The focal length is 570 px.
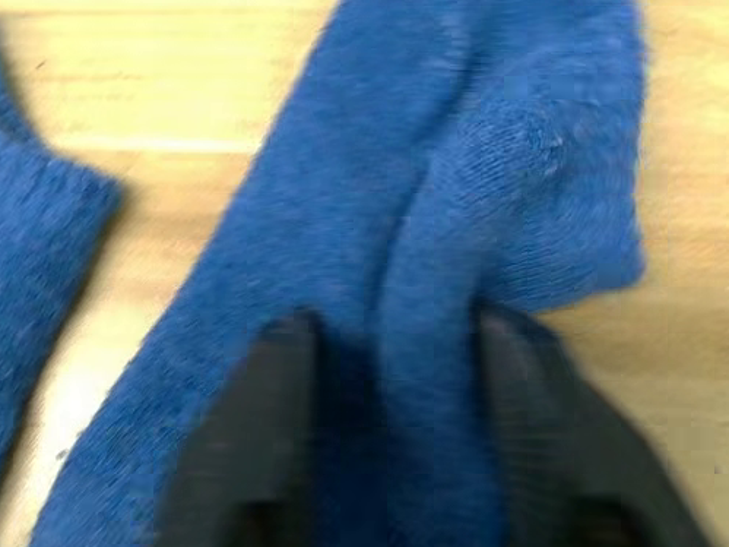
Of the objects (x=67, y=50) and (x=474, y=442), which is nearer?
(x=474, y=442)

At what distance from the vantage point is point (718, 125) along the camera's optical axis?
0.107 m

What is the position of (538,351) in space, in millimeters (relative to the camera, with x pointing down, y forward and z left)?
(11, 79, -24)

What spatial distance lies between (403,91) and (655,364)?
66mm

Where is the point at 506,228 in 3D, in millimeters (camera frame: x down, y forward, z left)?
(-7, 94, -23)

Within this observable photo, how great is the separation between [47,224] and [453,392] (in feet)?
0.261

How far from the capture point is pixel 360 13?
10.6 cm

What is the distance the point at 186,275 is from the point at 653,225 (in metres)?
0.086

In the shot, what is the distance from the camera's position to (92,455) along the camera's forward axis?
9.0 centimetres

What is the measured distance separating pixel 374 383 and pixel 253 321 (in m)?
0.023

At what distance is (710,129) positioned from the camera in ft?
0.352

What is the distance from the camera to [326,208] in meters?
0.098

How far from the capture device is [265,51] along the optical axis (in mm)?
119

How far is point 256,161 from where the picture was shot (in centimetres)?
10.3

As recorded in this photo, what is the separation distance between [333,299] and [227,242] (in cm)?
2.2

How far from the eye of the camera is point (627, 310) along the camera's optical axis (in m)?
0.101

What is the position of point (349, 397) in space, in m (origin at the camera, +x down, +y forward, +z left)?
(0.020, 0.092, 0.002)

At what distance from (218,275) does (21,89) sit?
65 mm

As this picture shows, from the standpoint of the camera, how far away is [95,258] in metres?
0.106

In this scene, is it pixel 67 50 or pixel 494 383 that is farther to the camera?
pixel 67 50
